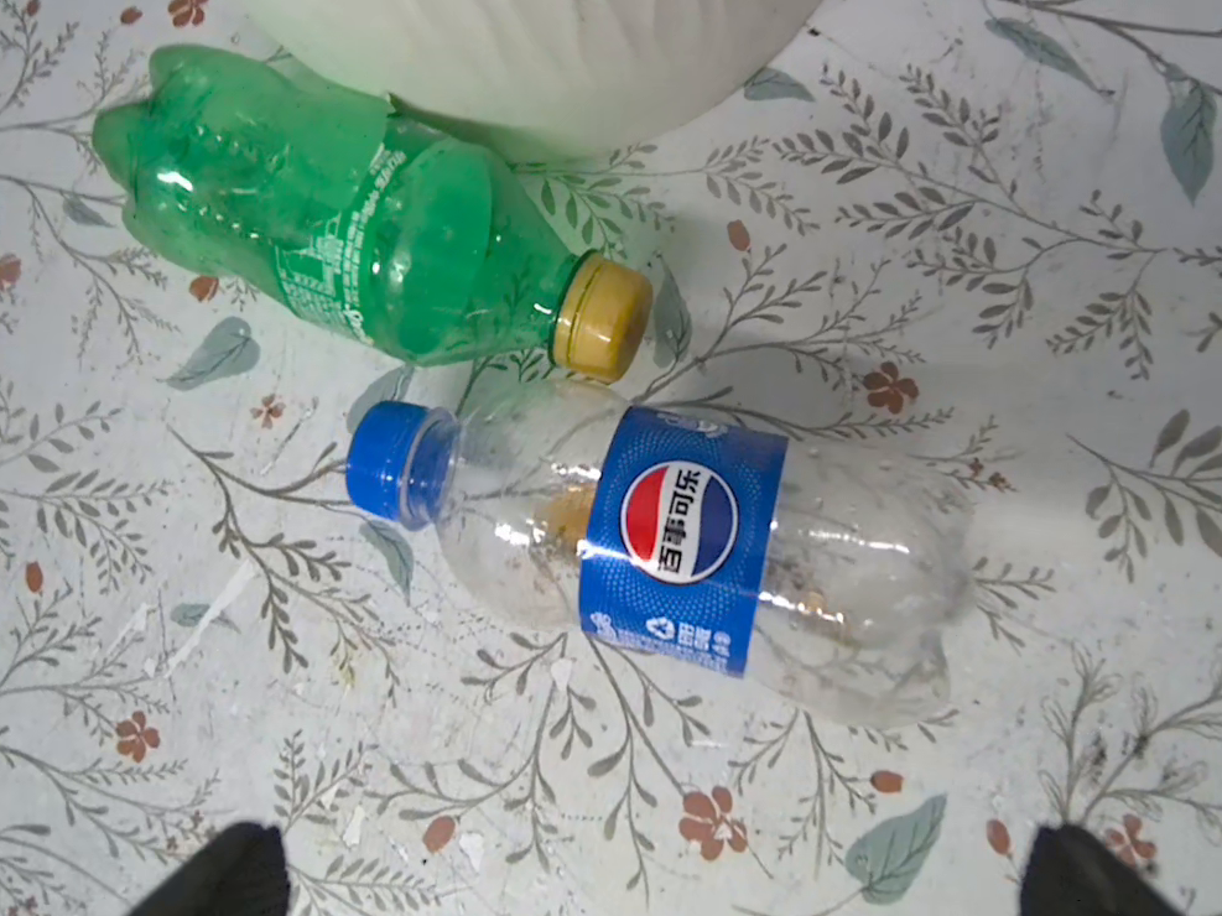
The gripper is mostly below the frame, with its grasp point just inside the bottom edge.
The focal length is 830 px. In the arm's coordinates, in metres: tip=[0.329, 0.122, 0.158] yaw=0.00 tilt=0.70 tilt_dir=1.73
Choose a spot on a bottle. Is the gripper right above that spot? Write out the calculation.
Bottle: at (282, 178)
Spot straight below the gripper: (717, 704)
Error right in the image ≈ -0.107 m
Error up in the image ≈ 0.129 m
Image right, in the arm's axes = (cos(yaw), sin(yaw)) = (cos(0.00), sin(0.00)) = (1.000, 0.000)
Image up, in the arm's axes = (-sin(yaw), cos(yaw)) = (0.000, 1.000)
Move = error right × image right + error up × image up = -0.107 × (1.000, 0.000) + 0.129 × (0.000, 1.000) = (-0.107, 0.129) m
New position = tip + move = (0.329, 0.122) + (-0.107, 0.129) = (0.222, 0.251) m
Length of the move = √((-0.107)² + 0.129²) = 0.168 m
Lined up (within 0.02 m)? 0.168 ≥ 0.02, so no
